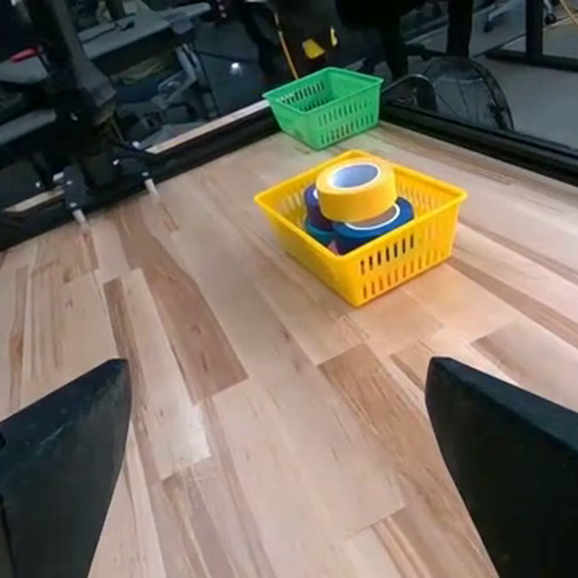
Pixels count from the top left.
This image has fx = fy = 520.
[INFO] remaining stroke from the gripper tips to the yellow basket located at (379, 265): 0.26 m
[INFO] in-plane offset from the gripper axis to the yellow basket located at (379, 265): 0.09 m right, then 0.06 m down
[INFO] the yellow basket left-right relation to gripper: right
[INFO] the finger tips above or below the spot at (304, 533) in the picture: above
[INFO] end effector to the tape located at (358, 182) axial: 0.32 m
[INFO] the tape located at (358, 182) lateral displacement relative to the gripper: 0.09 m right
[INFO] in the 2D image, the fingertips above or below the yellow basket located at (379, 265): below
